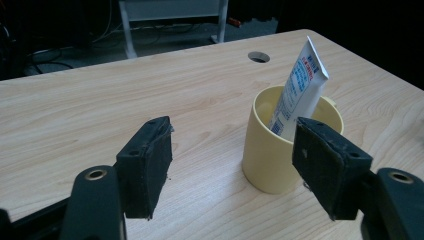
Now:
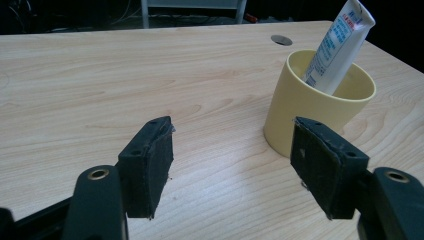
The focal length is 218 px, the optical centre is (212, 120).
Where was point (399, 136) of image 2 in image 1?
[379, 153]
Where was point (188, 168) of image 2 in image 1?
[166, 219]
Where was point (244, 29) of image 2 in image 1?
[221, 49]
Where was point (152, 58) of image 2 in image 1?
[127, 94]
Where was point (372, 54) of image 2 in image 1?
[350, 62]
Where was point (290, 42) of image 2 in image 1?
[268, 58]
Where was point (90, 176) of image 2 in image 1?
on the gripper
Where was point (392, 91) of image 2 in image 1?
[370, 102]
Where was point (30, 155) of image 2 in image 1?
out of view
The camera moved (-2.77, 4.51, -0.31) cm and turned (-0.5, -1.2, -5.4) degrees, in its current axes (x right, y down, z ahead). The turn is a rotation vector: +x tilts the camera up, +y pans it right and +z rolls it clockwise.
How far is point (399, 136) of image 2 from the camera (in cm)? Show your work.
Same point in image 1: (379, 153)
Lens distortion: small
With the camera's turn undone = (379, 153) rotated by (0.5, 1.2, 5.4) degrees = (382, 168)
Disparity in y = 168 - 136 = 32 px
Pixels from centre = 168 - 120 = 48 px
Depth = (focal length * move down - pixels from centre * move ahead) / disparity = (218 * 4.51 - 48 * (-0.31)) / 32 = (983.18 - (-14.88)) / 32 = 998.06 / 32 = 31.2 cm
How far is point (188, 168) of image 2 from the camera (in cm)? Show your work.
Same point in image 1: (166, 219)
Lens distortion: small
With the camera's turn undone = (166, 219) rotated by (0.5, 1.2, 5.4) degrees = (162, 212)
Disparity in y = 212 - 168 = 44 px
Pixels from centre = 212 - 120 = 92 px
Depth = (focal length * move down - pixels from centre * move ahead) / disparity = (218 * 4.51 - 92 * (-0.31)) / 44 = (983.18 - (-28.52)) / 44 = 1011.7 / 44 = 23.0 cm
